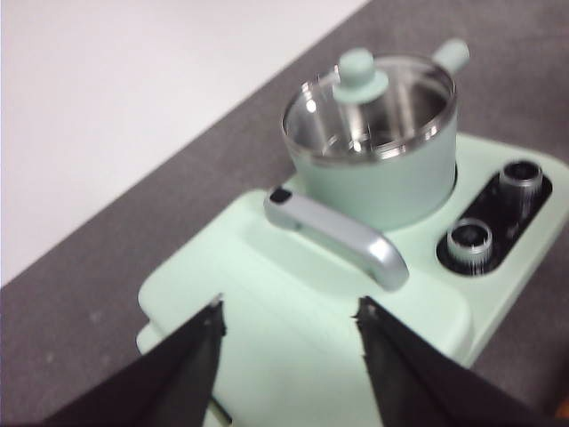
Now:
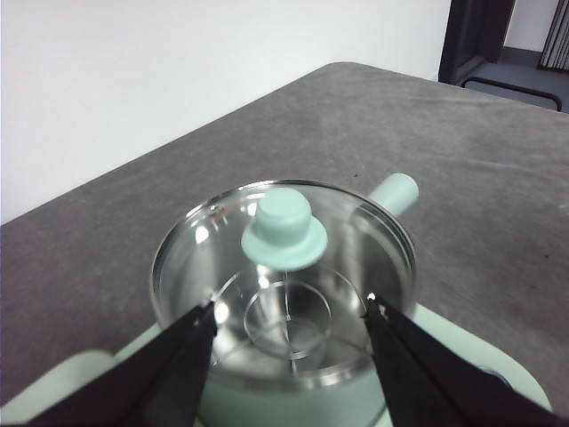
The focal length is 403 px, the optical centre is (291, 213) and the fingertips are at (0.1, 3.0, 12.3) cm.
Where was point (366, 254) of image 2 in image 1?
[418, 100]
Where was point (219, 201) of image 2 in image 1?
[317, 82]
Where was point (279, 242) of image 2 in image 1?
[356, 84]
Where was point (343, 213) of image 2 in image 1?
[401, 75]
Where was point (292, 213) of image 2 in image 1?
[361, 62]
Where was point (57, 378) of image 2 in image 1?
[239, 209]
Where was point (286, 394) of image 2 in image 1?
[371, 164]
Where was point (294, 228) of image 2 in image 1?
[365, 72]
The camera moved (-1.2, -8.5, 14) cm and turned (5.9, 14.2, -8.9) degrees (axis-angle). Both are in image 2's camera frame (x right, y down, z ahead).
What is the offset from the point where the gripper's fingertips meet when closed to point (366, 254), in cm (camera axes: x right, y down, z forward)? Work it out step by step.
In image 1: (418, 100)
Lens distortion: small
With the camera's turn undone = (418, 100) rotated by (-5.9, -14.2, 8.9) degrees = (325, 160)
Parallax in y = 160 - 254 = -94 px
Pixels from centre = 160 - 213 = -53 px
Depth = (focal length × move down - pixels from centre × move ahead) / parallax = (403 × (-8.5) - (-53) × 14) / (-94) = (-3425.5 - (-742)) / (-94) = -2683.5 / (-94) = 28.5 cm
Right of the camera = (x - centre x) × depth / focal length = (366 - 291) × 28.5 / 403 = 5.3 cm
Down from the camera = (y - centre y) × depth / focal length = (254 - 213) × 28.5 / 403 = 2.9 cm
Offset = (right, down, depth) - fingertips = (5.3, 2.9, 28.5) - (0.1, 3.0, 12.3) = (5.2, -0.1, 16.2) cm
Between the fingers? no
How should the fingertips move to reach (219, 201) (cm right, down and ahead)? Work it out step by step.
In image 1: (317, 82)
Lens distortion: small
With the camera's turn undone = (317, 82) rotated by (-5.9, -14.2, 8.9) degrees = (234, 123)
Parallax in y = 123 - 201 = -78 px
Pixels from centre = 123 - 213 = -90 px
Depth = (focal length × move down - pixels from centre × move ahead) / parallax = (403 × (-8.5) - (-90) × 14) / (-78) = (-3425.5 - (-1260)) / (-78) = -2165.5 / (-78) = 27.8 cm
Right of the camera = (x - centre x) × depth / focal length = (219 - 291) × 27.8 / 403 = -5.0 cm
Down from the camera = (y - centre y) × depth / focal length = (201 - 213) × 27.8 / 403 = -0.8 cm
Offset = (right, down, depth) - fingertips = (-5.0, -0.8, 27.8) - (0.1, 3.0, 12.3) = (-5.1, -3.8, 15.5) cm
Between the fingers? no
